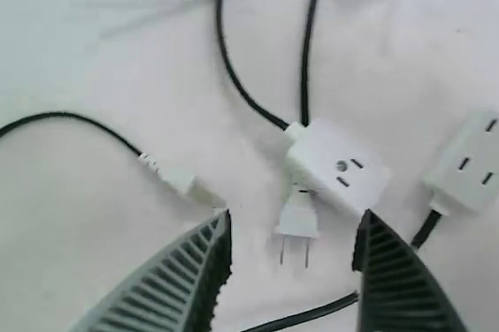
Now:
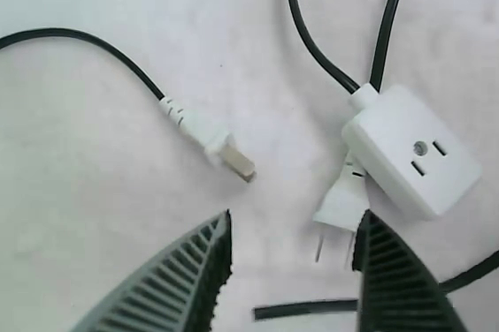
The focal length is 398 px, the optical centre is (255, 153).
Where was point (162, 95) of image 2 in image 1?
[140, 152]
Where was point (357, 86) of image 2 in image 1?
[287, 125]
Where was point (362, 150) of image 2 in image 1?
[299, 173]
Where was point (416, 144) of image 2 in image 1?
[338, 163]
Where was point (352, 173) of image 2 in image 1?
[299, 191]
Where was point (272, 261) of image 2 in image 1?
[247, 272]
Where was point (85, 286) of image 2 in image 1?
hidden
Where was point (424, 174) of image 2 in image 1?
[348, 185]
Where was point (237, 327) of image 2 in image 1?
[227, 330]
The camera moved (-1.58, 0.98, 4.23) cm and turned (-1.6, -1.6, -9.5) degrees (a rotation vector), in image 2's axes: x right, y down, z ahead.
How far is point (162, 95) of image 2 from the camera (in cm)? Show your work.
Same point in image 1: (140, 152)
Lens distortion: small
Without the rotation = (140, 152) rotated by (1.6, 1.6, 9.5) degrees = (154, 123)
Parallax in y = 123 - 95 = 28 px
Pixels from centre = 123 - 153 = -30 px
Depth = (focal length * move down - pixels from centre * move ahead) / parallax = (398 * 0.98 - (-30) * 4.23) / 28 = (390.04 - (-126.9)) / 28 = 516.94 / 28 = 18.5 cm
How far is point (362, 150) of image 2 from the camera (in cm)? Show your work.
Same point in image 1: (299, 173)
Lens distortion: small
Without the rotation = (299, 173) rotated by (1.6, 1.6, 9.5) degrees = (307, 170)
Parallax in x = 307 - 362 = -55 px
Pixels from centre = 307 - 255 = 52 px
Depth = (focal length * move right - pixels from centre * move ahead) / parallax = (398 * (-1.58) - 52 * 4.23) / (-55) = (-628.84 - 219.96) / (-55) = -848.8 / (-55) = 15.4 cm
